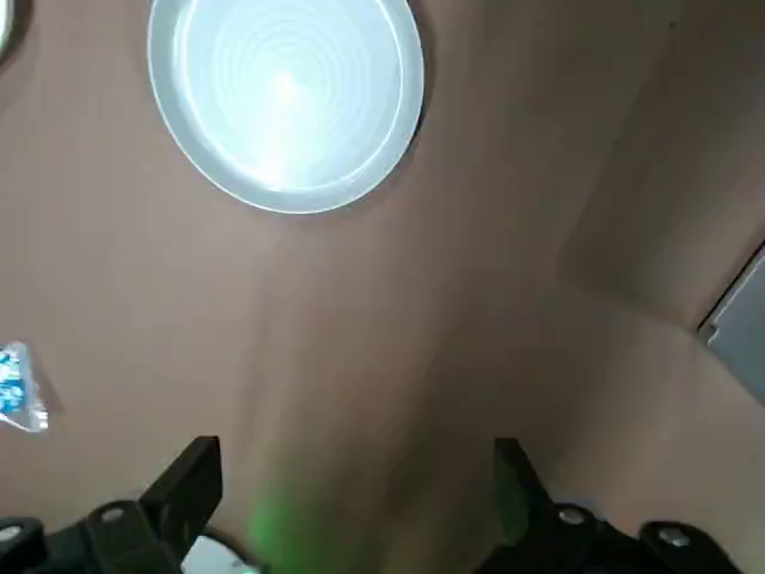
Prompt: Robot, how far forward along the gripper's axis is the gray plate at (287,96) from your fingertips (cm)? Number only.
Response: 19.2

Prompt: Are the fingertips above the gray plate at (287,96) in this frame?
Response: no

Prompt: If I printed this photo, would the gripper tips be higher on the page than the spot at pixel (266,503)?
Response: yes

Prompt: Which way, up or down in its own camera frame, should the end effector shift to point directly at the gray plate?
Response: up

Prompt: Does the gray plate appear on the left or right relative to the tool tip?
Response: left

